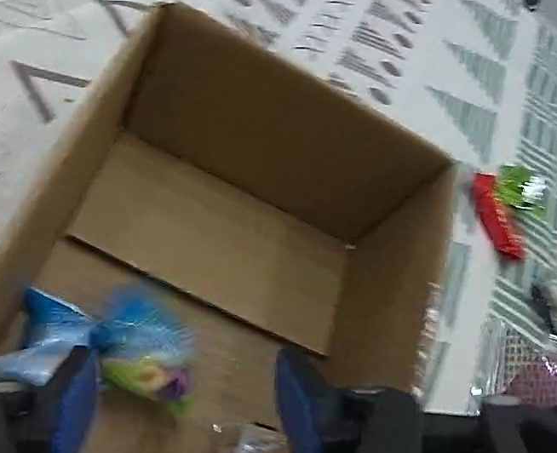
depth reading for point (x=547, y=102) (m): 0.570
Euclidean point (x=232, y=284)–the light blue packet at (x=45, y=333) (m): 0.101
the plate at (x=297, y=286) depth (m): Not found
